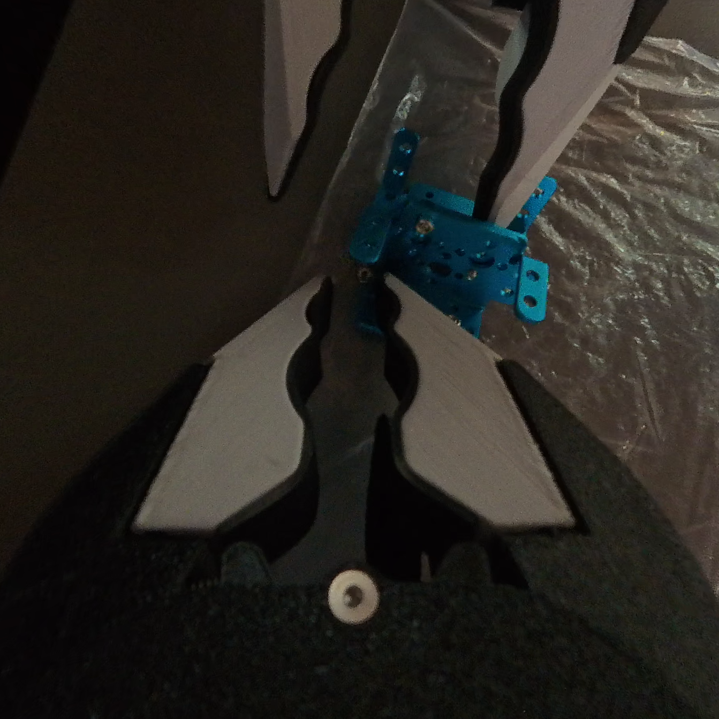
Question: How far from the camera would you say the surface at 43,22 is?
Answer: 16.1 cm

Question: What's the extra depth of the surface at 697,496 beyond the surface at 255,467?
Answer: 8.4 cm

Question: Say which is nearer to the lens: the surface at 435,417 or the surface at 384,496.
Answer: The surface at 435,417

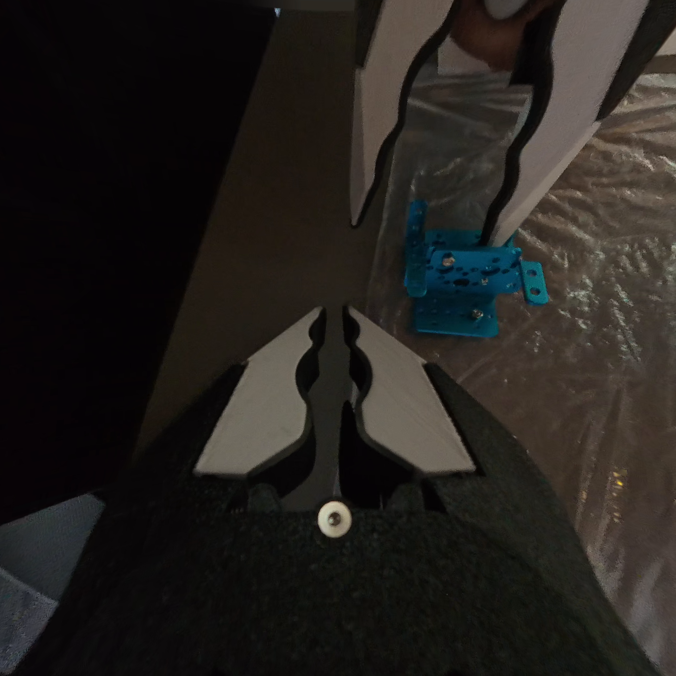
Question: How far from the camera would you say the surface at 65,300 is?
Answer: 13.8 cm

Question: Say which is nearer to the lens: the surface at 623,563 or the surface at 613,116.
Answer: The surface at 623,563

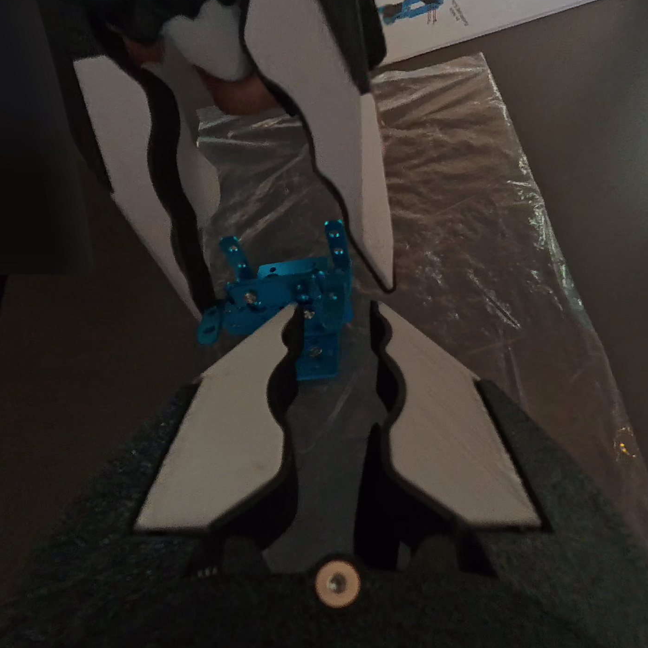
Question: How far from the camera would you say the surface at 483,15 is?
Answer: 24.2 cm

Question: Say which is nearer to the lens: the surface at 552,492 or the surface at 462,147.
Answer: The surface at 552,492

